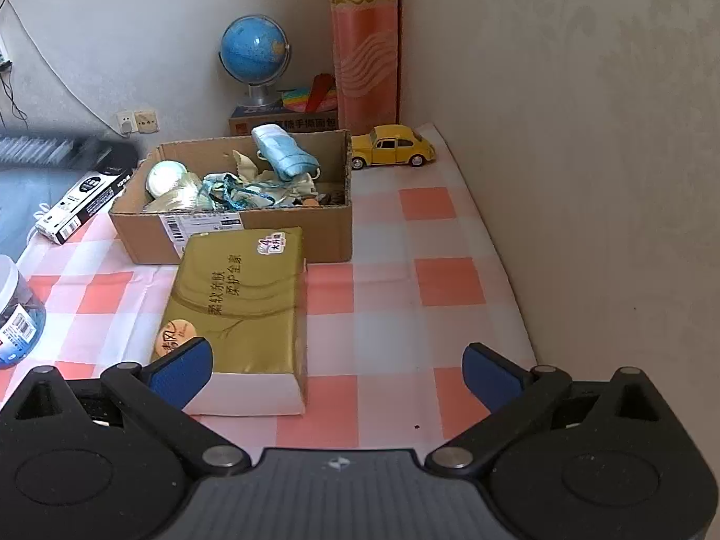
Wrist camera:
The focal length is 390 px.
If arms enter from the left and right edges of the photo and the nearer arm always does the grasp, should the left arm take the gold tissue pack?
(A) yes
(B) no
(A)
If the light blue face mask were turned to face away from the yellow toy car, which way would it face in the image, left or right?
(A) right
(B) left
(B)
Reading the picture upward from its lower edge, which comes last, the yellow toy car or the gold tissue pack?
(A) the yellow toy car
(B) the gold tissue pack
(A)
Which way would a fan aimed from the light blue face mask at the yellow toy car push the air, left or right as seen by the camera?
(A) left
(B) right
(B)
